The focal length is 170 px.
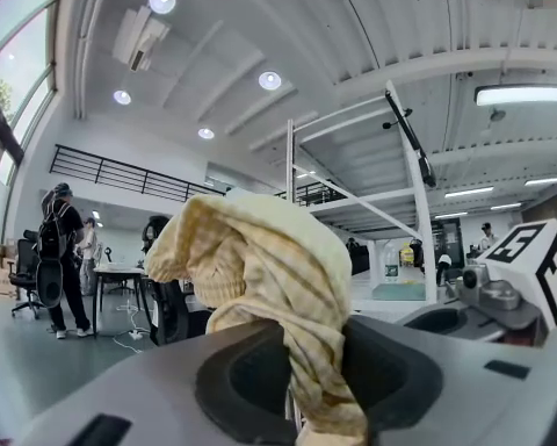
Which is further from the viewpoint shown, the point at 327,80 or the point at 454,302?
the point at 327,80

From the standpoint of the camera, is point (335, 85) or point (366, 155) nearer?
point (366, 155)

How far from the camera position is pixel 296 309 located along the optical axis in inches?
3.51

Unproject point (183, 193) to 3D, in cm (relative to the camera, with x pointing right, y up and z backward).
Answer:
(-332.9, 102.7, -594.4)

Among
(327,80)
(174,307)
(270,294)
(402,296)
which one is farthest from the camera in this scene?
(327,80)

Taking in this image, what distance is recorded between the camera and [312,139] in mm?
925

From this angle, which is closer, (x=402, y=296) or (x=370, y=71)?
(x=402, y=296)

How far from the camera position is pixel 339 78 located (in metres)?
1.361

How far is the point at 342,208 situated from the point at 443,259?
5.843 metres

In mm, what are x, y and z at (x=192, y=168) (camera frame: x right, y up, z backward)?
(-3170, 1935, -6119)

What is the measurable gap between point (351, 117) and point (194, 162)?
6656 millimetres

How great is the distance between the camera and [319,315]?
0.088m

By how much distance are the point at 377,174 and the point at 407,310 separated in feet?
3.612

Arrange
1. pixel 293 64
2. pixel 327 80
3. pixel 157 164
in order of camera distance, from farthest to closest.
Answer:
1. pixel 157 164
2. pixel 327 80
3. pixel 293 64

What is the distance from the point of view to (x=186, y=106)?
16.389 feet

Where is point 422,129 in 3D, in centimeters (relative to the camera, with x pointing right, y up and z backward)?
(190.9, 132.4, -172.2)

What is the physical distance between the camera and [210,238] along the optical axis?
11.7cm

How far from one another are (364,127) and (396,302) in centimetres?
82.6

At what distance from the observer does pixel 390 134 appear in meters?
0.761

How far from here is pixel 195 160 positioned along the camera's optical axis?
6203 mm

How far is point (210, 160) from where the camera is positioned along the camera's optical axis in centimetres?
656.9

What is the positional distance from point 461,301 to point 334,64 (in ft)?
6.304

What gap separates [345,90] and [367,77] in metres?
0.243
